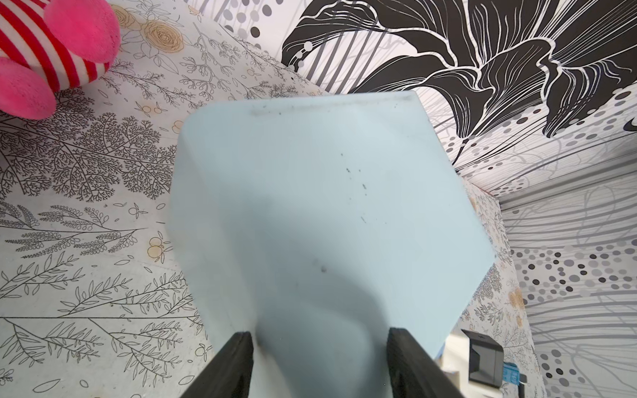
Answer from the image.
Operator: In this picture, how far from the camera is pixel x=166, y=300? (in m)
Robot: 0.20 m
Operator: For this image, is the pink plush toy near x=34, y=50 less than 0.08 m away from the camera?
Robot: no
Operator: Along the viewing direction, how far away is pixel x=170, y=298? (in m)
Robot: 0.20 m
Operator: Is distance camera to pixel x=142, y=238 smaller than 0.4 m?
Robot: yes
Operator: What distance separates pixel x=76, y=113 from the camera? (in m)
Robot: 0.20 m
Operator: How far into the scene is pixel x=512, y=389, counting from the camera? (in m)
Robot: 0.42 m
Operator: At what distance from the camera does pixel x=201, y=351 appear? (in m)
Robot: 0.20 m
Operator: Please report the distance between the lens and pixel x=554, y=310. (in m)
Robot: 0.56 m
